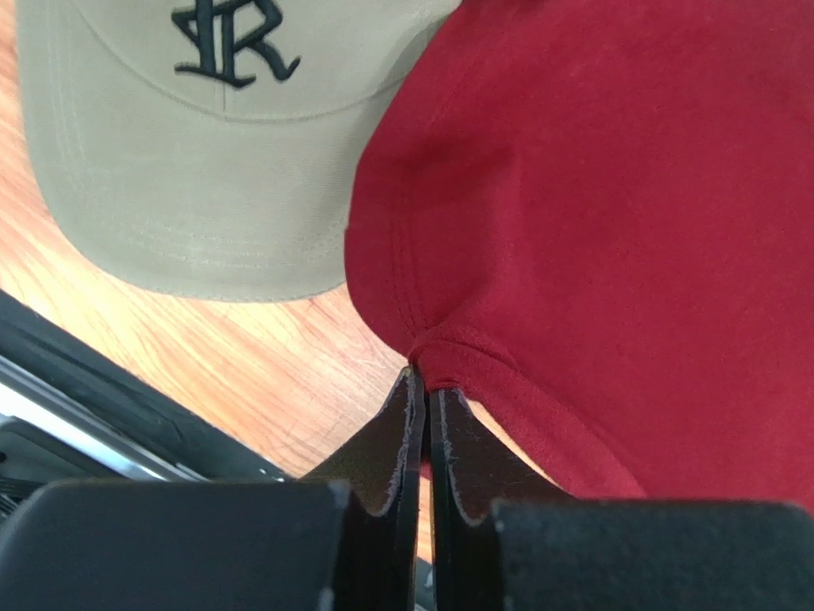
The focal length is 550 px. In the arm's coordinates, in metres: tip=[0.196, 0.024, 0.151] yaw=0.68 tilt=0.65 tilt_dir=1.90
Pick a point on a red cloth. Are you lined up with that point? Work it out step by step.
Red cloth: pixel (658, 221)
Where the gripper would land if lowered vertically: (363, 283)
Gap right in the picture ≈ 0.170 m
Gap up in the picture ≈ 0.026 m
Picture right, in the arm's axes = (cos(yaw), sin(yaw)) = (cos(0.68), sin(0.68)) = (0.778, 0.629)
Picture up, in the arm's axes = (-sin(yaw), cos(yaw)) = (-0.629, 0.778)
Move = gap right × picture right + gap up × picture up = 0.170 × (0.778, 0.629) + 0.026 × (-0.629, 0.778) = (0.116, 0.127) m
New position = tip + move = (0.196, 0.024) + (0.116, 0.127) = (0.312, 0.151) m
Length of the move = √(0.116² + 0.127²) = 0.172 m
Lined up (within 0.02 m)? 0.172 ≥ 0.02, so no
